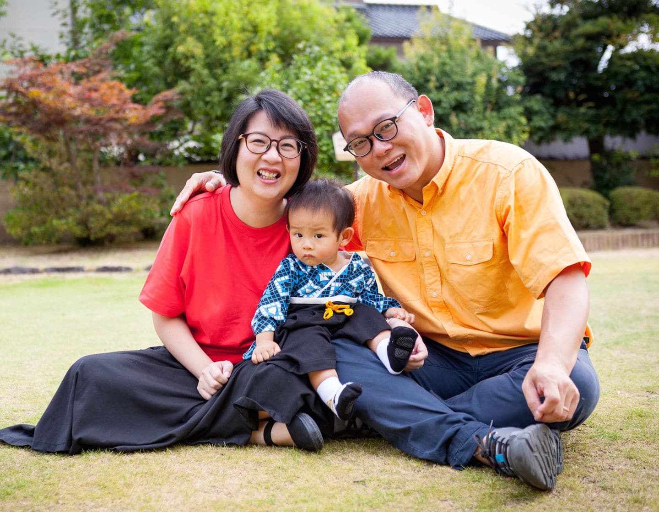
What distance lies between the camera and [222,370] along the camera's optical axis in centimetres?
235

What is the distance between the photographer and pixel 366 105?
7.64ft

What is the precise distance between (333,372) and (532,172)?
1.00 m

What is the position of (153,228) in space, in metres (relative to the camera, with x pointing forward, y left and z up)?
(11.40, 3.14, 0.49)

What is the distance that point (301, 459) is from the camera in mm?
2119

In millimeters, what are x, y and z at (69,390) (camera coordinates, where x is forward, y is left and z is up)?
(2318, 942, -489)

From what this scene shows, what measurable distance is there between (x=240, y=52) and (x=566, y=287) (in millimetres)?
10122

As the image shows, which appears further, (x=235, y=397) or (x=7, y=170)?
(x=7, y=170)

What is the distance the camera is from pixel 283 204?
8.80 ft

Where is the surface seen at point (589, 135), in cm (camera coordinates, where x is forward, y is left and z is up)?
(1296, -527, 245)

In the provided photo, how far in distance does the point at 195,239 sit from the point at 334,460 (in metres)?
1.00

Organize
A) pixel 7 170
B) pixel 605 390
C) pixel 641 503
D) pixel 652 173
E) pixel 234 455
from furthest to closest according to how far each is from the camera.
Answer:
pixel 652 173 → pixel 7 170 → pixel 605 390 → pixel 234 455 → pixel 641 503

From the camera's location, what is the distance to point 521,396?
2086 mm

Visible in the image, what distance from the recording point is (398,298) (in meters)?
2.62

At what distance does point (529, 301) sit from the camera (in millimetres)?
2355

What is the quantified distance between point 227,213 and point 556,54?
11.9 meters

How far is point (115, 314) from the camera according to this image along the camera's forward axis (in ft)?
17.6

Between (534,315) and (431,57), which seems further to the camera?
(431,57)

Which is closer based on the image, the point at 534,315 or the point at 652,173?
the point at 534,315

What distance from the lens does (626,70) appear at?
12.5 metres

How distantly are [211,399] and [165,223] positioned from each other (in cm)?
948

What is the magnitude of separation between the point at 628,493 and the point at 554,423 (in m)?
0.29

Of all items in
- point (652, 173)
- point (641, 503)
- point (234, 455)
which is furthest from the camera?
point (652, 173)
